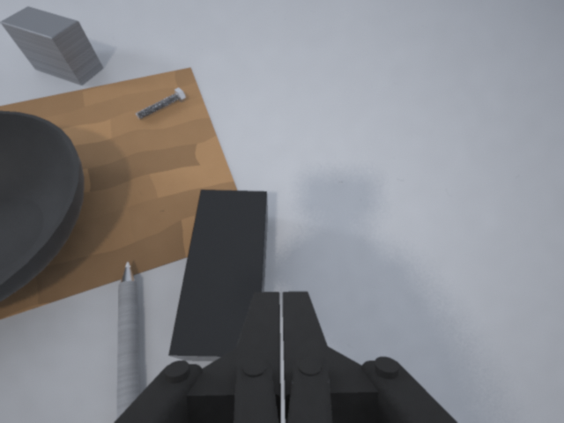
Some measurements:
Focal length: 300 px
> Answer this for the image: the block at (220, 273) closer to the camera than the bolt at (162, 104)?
Yes.
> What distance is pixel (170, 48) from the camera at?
Approximately 37.7 centimetres.
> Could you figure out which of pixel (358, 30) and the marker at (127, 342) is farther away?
Pixel (358, 30).
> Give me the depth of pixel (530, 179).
Approximately 28.0 centimetres.
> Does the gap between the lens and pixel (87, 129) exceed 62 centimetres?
No.
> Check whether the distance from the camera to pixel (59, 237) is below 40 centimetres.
Yes.
